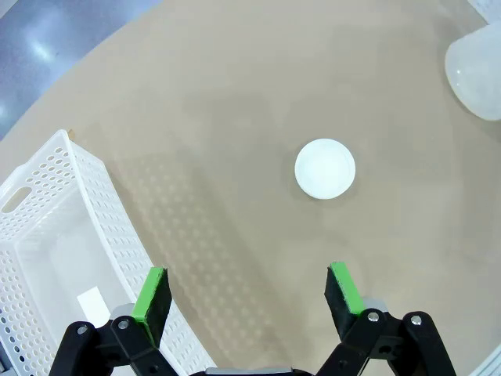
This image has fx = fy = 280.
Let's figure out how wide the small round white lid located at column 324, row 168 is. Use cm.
5.3 cm wide.

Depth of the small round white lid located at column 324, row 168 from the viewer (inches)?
The depth is 9.5 in.

